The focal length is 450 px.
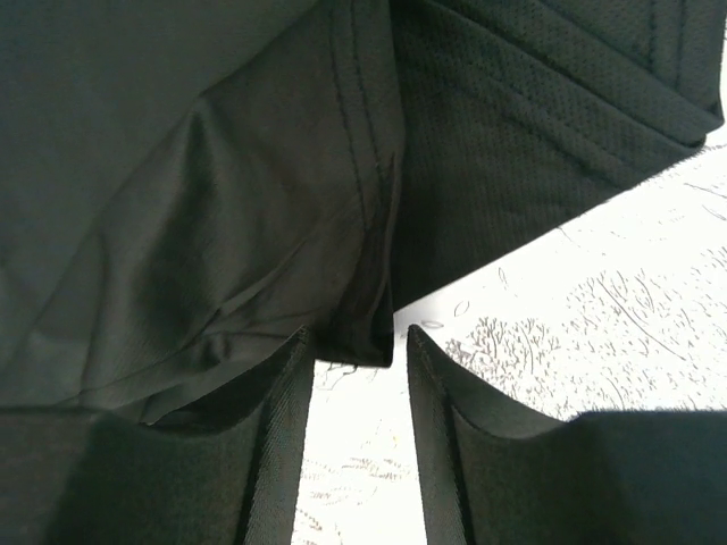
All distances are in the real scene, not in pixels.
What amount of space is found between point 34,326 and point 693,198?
0.770 feet

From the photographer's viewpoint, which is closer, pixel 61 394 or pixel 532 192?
pixel 532 192

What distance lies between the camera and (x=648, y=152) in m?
0.119

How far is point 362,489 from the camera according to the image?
20.5 cm

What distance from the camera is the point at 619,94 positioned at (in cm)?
11.5

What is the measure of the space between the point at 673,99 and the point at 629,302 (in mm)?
65

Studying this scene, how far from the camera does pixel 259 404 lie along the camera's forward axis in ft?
0.268

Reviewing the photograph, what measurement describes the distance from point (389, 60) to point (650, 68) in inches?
2.64

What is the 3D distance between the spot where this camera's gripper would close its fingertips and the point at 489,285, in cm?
4.6

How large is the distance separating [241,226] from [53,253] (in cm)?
7.6

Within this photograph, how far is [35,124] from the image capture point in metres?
0.140

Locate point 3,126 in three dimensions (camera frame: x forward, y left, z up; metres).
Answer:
(0.141, 0.115, 0.048)

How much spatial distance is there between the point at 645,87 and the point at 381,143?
0.069 metres

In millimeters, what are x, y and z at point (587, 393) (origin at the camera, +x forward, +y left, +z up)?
(167, -84, -44)

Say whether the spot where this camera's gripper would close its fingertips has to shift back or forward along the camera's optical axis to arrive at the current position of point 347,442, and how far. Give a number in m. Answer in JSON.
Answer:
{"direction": "forward", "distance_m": 0.042}

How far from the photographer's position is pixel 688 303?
146 millimetres

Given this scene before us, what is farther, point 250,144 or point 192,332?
point 192,332

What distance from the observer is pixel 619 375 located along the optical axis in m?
0.162

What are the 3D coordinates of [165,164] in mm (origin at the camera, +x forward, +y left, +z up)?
(135, 61, 35)

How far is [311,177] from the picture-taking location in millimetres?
132

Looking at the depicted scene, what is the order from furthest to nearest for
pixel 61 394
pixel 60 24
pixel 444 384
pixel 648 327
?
pixel 61 394
pixel 648 327
pixel 60 24
pixel 444 384

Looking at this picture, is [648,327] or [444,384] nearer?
[444,384]

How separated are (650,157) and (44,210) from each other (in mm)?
192

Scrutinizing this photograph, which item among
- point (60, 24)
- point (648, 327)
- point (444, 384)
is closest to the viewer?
point (444, 384)

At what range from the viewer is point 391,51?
0.368ft

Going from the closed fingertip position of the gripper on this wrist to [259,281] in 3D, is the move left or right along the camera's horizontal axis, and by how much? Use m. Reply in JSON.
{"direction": "left", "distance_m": 0.034}

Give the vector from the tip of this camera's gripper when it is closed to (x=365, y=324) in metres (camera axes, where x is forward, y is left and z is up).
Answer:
(0.003, -0.002, 0.003)
